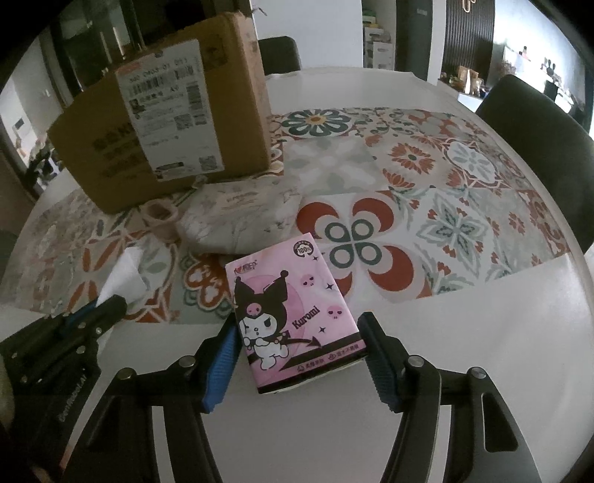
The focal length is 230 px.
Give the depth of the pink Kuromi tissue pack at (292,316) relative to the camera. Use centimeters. 10.0 centimeters
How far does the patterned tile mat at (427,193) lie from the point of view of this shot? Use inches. 7.1 inches
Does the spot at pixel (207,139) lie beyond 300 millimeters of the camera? nope
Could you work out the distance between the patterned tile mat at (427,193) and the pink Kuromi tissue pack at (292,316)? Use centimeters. 16.5 centimeters
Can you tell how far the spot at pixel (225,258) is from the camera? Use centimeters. 16.3 centimeters
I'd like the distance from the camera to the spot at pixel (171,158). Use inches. 6.9 inches
